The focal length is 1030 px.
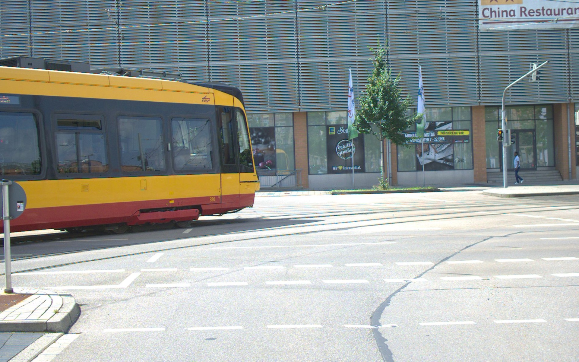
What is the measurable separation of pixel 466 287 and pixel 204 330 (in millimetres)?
3828

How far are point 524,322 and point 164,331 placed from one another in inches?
129

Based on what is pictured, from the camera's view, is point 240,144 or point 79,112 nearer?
point 79,112

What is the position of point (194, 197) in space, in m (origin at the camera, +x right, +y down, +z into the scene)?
(-2.06, 0.44, 22.94)

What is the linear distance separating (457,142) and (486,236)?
44.3 m

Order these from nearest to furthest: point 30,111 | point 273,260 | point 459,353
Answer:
point 459,353, point 273,260, point 30,111

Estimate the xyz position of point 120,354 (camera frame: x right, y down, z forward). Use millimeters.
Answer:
(-1285, 1354, 7935)

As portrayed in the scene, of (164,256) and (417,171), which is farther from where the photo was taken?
(417,171)

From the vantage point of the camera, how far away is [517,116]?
64.0m

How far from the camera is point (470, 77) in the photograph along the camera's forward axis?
61329 millimetres

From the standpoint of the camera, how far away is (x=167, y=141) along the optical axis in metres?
25.8

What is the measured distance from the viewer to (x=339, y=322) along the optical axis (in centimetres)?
946

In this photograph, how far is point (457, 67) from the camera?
6141 cm

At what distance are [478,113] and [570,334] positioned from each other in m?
54.1

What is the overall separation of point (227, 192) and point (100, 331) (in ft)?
48.7

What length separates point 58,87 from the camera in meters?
19.8

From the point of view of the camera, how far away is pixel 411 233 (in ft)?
64.0

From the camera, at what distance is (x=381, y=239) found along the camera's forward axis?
720 inches

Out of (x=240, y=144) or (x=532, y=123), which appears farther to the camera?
(x=532, y=123)

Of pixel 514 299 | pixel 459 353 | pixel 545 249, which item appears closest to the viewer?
pixel 459 353

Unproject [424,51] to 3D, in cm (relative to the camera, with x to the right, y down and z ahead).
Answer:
(815, -744, 6148)

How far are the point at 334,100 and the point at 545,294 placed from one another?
50865 mm

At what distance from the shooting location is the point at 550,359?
7.76 m
